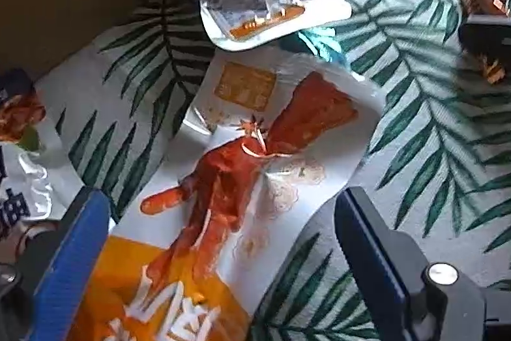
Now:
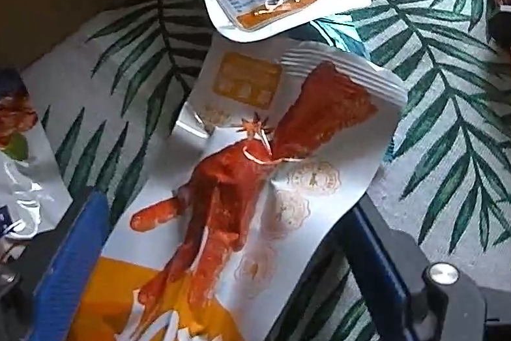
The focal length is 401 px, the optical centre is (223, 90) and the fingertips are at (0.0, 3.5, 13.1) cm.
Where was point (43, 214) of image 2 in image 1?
[55, 198]
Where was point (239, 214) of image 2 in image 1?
[237, 199]
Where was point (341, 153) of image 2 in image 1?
[326, 151]
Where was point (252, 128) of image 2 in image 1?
[249, 128]
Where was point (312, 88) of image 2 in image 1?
[302, 94]
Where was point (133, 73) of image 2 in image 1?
[140, 80]
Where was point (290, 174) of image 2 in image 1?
[281, 167]
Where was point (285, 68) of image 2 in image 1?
[279, 77]
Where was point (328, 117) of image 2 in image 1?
[315, 120]
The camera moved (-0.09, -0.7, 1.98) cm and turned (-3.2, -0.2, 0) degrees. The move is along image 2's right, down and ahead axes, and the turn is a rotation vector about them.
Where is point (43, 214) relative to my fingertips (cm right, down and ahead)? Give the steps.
In image 1: (55, 198)
Lens distortion: too large to triangulate
Depth by eye ≈ 11.1 cm
Right of the camera ≈ -5.6 cm
Down from the camera ≈ 3.9 cm
From the fingertips = (right, down, depth) − fingertips = (-5.6, 3.9, 11.1) − (0.0, 3.5, 13.1) = (-5.6, 0.4, -2.0) cm
Between the fingers? no
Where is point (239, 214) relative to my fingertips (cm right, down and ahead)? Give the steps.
In image 1: (237, 199)
Lens distortion: small
Without the rotation = (237, 199) rotated by (3.2, 0.2, 0) degrees = (238, 175)
Shift in y = 175 − 214 = -39 px
Pixels from centre = 175 − 90 = 85 px
Depth = (focal length × move down − pixels from centre × move ahead) ÷ shift = (401 × (-0.7) − 85 × 1.98) ÷ (-39) = (-280.7 − 168.3) ÷ (-39) = -449 ÷ (-39) = 11.5 cm
Right of the camera ≈ 0.4 cm
Down from the camera ≈ 3.7 cm
From the fingertips = (right, down, depth) − fingertips = (0.4, 3.7, 11.5) − (0.0, 3.5, 13.1) = (0.4, 0.2, -1.6) cm
Between the fingers? yes
